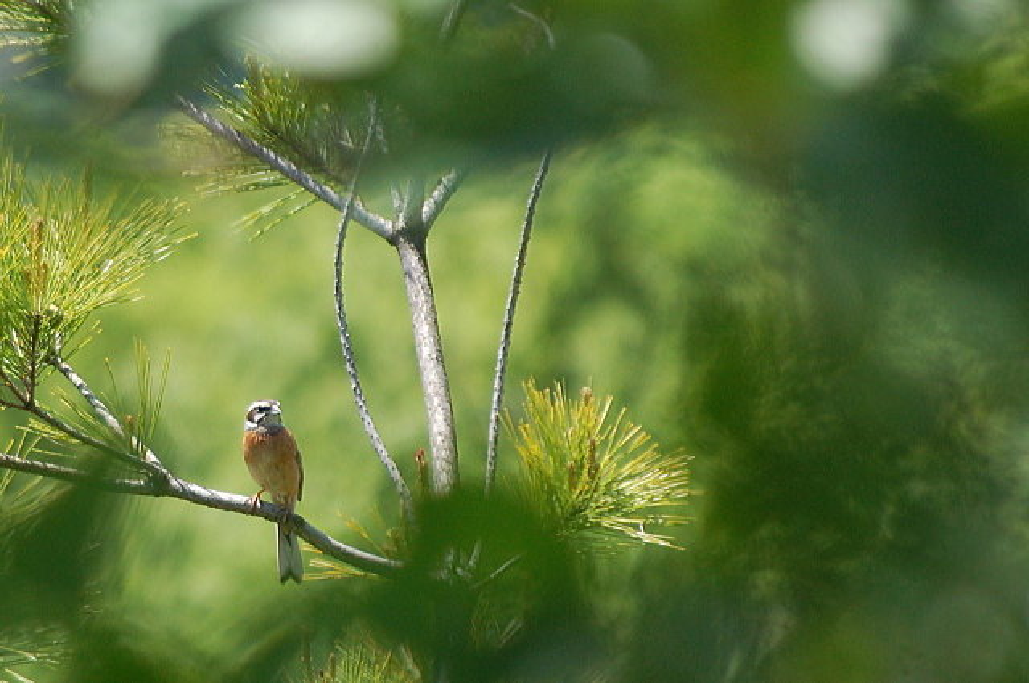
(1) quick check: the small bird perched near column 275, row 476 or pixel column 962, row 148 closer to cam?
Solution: pixel column 962, row 148
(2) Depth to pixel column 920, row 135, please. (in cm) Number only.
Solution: 46.1
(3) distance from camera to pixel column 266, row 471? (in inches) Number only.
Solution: 55.4
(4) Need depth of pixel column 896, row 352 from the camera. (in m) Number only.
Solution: 0.479
